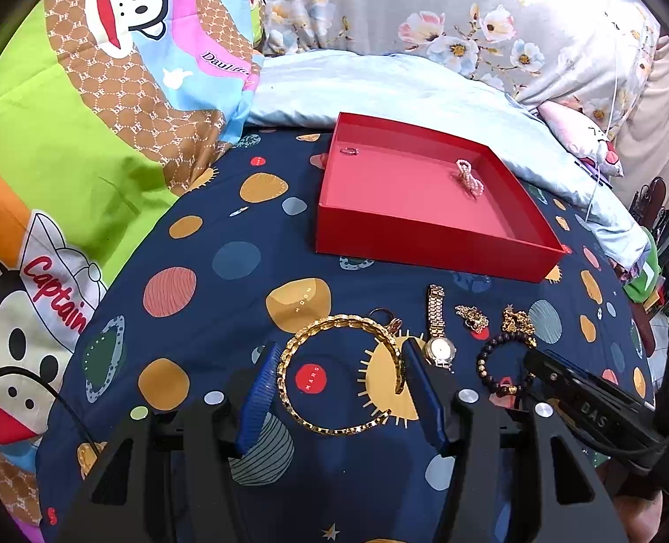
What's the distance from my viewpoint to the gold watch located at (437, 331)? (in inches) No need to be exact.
Approximately 8 inches.

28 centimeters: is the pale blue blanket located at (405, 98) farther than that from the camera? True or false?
True.

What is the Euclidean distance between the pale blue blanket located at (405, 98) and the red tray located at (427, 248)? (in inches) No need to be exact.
Approximately 19 inches.

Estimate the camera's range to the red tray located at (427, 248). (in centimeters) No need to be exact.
Approximately 21 centimeters.

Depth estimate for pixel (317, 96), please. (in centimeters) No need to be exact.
Approximately 42 centimeters.

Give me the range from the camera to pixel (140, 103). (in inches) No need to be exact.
Approximately 9 inches.

